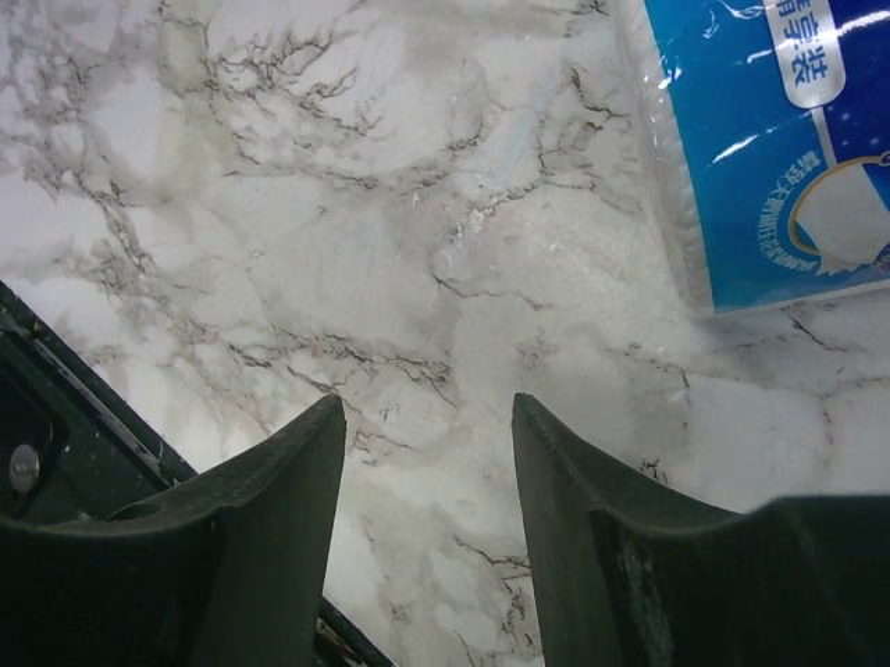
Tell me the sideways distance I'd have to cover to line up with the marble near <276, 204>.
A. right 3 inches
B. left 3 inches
B.
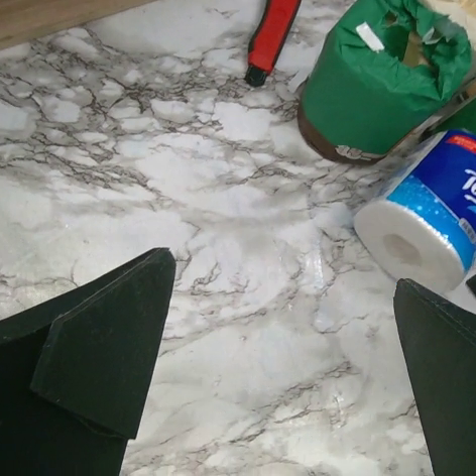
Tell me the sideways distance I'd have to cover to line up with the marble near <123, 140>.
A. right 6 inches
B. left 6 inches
B.
